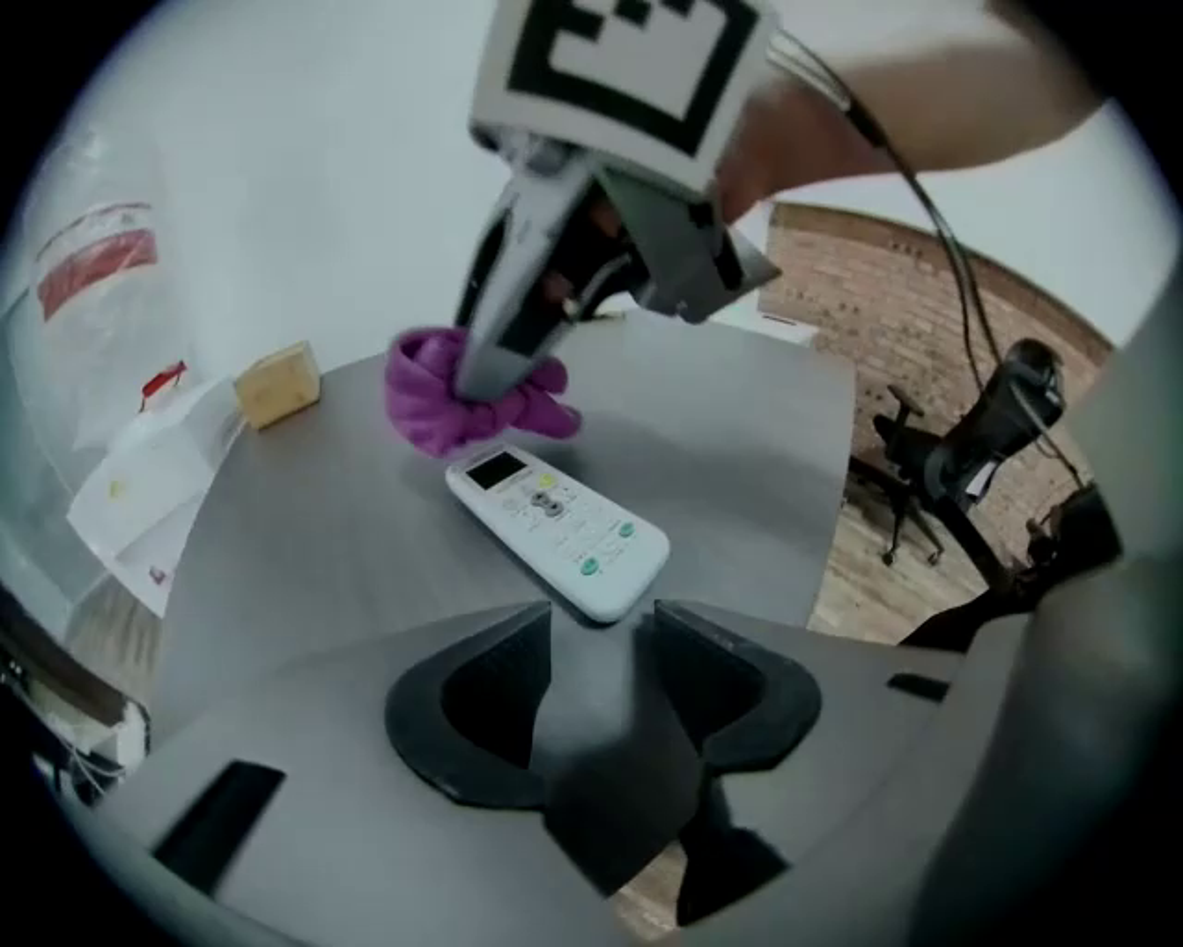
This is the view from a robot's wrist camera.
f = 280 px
Input: is the remote near (585, 544) over 11 cm wide
Answer yes or no.
Output: No
